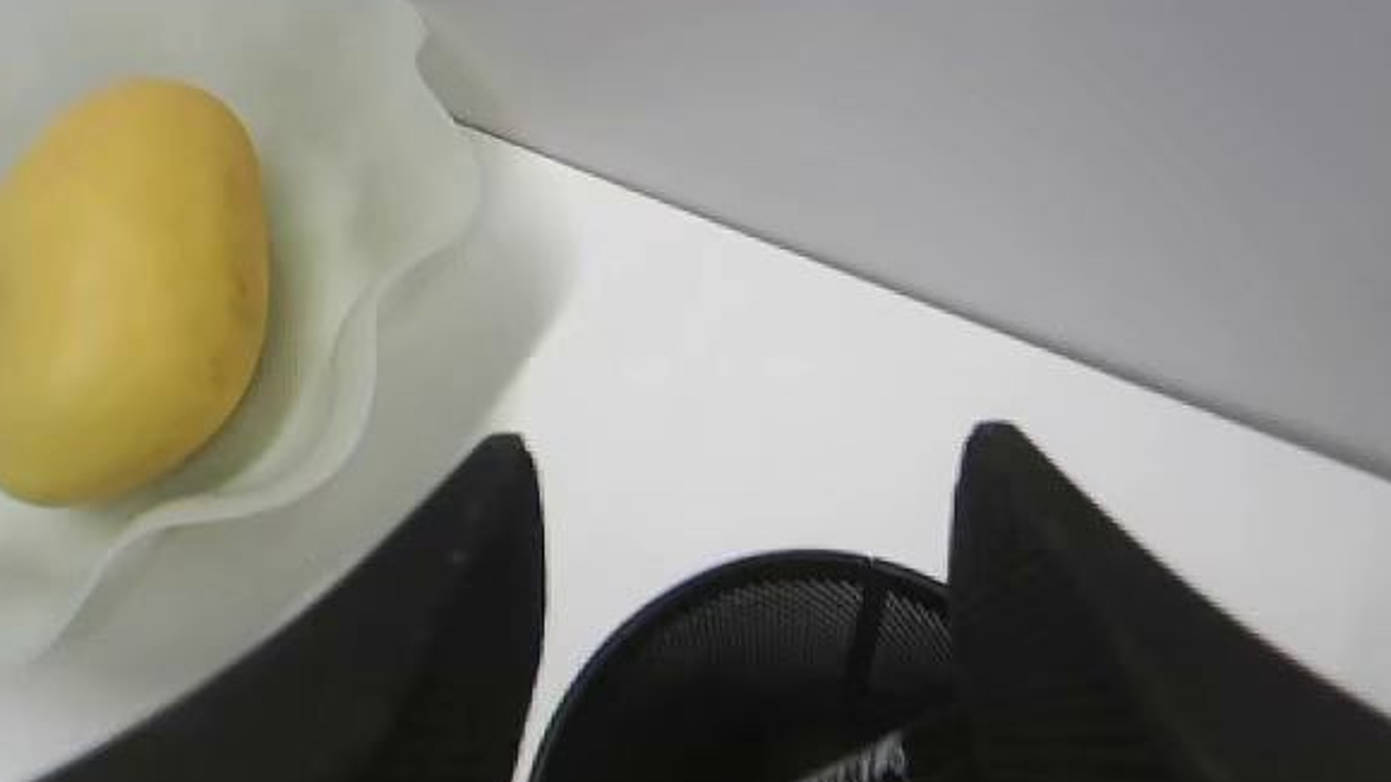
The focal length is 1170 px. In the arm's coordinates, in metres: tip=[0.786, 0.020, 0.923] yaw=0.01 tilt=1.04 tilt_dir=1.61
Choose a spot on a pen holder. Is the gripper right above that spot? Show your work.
Pen holder: pixel (763, 728)
Where the gripper would land: (770, 715)
Offset right in the image ≈ -0.001 m
Offset up in the image ≈ -0.001 m
Image right, in the arm's axes = (cos(yaw), sin(yaw)) = (cos(0.01), sin(0.01)) = (1.000, 0.010)
Image up, in the arm's axes = (-sin(yaw), cos(yaw)) = (-0.010, 1.000)
Move = offset right × image right + offset up × image up = -0.001 × (1.000, 0.010) + (-0.001) × (-0.010, 1.000) = (-0.001, -0.001) m
Target = tip + move = (0.786, 0.020) + (-0.001, -0.001) = (0.785, 0.019) m
Length of the move = √((-0.001)² + (-0.001)²) = 0.001 m
Lined up (within 0.02 m)? 0.001 < 0.02, so yes
